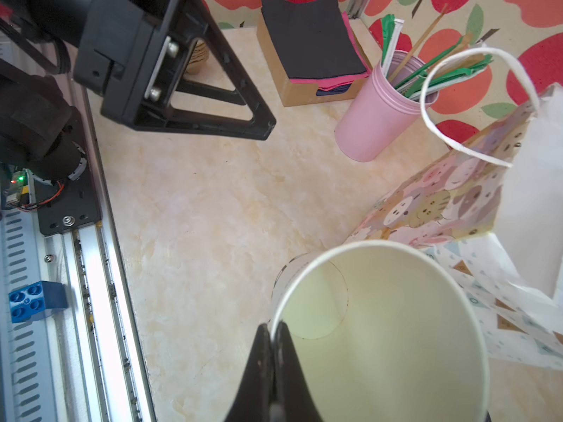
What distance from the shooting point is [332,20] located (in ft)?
1.791

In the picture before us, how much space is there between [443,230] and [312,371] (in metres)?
0.141

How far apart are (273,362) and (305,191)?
0.377 metres

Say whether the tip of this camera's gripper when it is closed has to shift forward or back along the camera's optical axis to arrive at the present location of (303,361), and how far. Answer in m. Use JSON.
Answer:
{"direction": "forward", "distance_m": 0.061}

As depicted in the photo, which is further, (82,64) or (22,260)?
(22,260)

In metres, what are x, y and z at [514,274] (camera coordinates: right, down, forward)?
(0.137, 0.035, 0.148)

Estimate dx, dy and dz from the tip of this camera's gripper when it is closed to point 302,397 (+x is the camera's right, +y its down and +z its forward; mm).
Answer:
(10, -2, -34)

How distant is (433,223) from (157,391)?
0.359 meters

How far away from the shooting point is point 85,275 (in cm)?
31.7

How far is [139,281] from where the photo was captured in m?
0.327

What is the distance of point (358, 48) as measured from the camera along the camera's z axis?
0.541 meters

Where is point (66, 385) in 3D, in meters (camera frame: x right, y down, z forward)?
(-0.253, 0.191, 0.275)

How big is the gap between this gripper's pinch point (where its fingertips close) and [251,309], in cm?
27.5

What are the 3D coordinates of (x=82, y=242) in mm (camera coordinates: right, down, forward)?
(-283, 41, 324)

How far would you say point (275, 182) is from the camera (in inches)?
17.00

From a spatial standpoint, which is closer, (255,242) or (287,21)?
(255,242)

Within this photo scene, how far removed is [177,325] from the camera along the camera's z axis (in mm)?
323

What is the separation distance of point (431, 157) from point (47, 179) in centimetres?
71.3

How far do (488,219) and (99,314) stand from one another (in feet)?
1.370

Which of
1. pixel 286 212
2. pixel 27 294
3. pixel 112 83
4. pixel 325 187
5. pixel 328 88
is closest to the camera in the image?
pixel 112 83

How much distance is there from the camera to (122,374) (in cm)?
29.3

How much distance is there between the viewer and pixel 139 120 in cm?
11.2

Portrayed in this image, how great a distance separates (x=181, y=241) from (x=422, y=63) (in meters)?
0.477

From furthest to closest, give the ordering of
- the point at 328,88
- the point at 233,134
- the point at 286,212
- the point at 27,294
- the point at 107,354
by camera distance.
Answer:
the point at 328,88 > the point at 286,212 > the point at 107,354 > the point at 27,294 > the point at 233,134

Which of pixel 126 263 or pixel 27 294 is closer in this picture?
pixel 27 294

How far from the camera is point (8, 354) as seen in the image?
0.270 meters

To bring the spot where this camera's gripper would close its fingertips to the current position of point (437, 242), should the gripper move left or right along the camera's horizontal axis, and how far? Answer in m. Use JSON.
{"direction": "right", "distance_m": 0.122}
